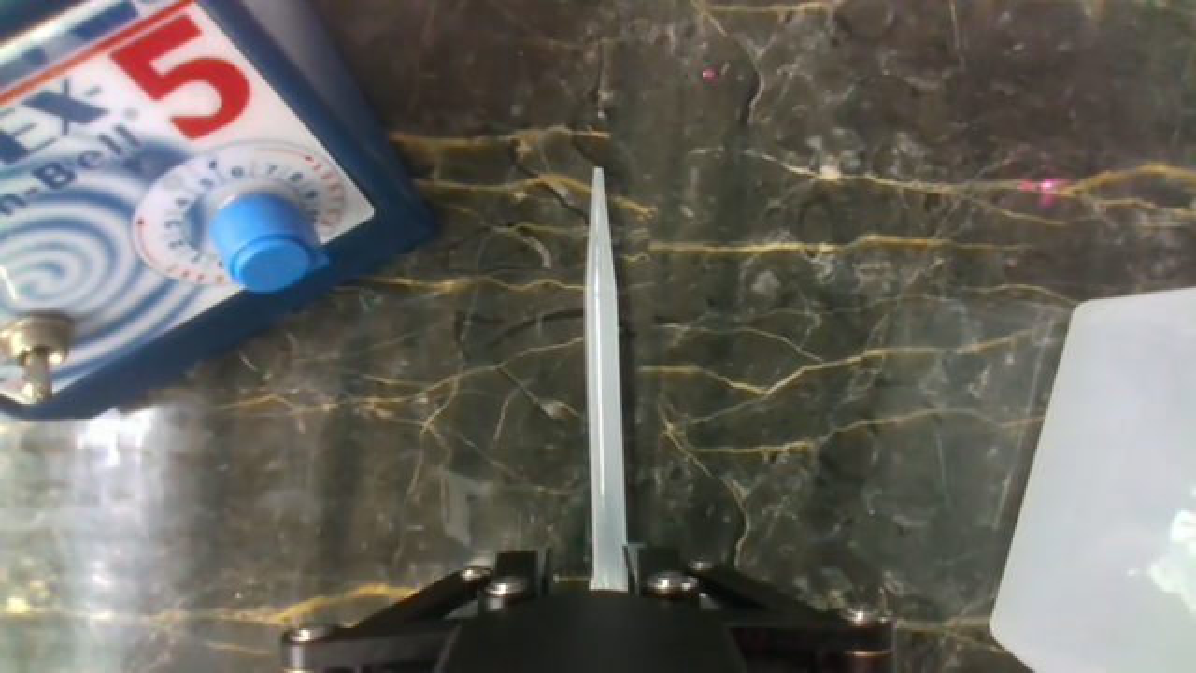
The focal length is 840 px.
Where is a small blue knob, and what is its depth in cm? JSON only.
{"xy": [264, 234], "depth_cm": 19.3}
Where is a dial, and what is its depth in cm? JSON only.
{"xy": [281, 171], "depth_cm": 20.0}
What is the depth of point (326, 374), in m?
0.273
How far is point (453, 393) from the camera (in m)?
0.275
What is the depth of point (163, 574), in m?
0.270
